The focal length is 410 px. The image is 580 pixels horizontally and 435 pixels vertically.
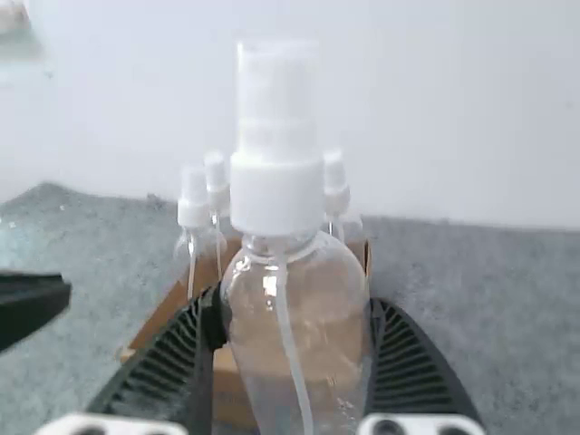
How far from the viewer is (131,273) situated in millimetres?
449

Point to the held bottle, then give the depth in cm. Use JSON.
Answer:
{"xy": [294, 353], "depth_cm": 10.5}

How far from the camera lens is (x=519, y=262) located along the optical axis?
0.398 m

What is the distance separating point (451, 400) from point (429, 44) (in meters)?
0.395

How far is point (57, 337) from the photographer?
0.370 m

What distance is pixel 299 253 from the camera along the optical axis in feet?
0.331

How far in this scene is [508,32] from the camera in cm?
37.5

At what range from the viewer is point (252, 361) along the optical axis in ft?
0.366

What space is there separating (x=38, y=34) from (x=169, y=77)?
20.7 centimetres

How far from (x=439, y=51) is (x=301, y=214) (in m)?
0.377

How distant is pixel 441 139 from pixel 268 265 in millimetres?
389

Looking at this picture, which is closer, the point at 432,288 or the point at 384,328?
the point at 384,328

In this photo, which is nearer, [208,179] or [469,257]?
[208,179]

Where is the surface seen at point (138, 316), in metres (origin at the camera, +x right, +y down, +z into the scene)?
(-0.150, 0.092, 0.384)

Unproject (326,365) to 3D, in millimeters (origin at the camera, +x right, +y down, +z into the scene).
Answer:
(7, 39, 108)

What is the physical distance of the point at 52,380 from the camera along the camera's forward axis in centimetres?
32.6

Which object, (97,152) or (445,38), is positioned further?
(97,152)

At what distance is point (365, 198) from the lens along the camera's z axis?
50.5cm
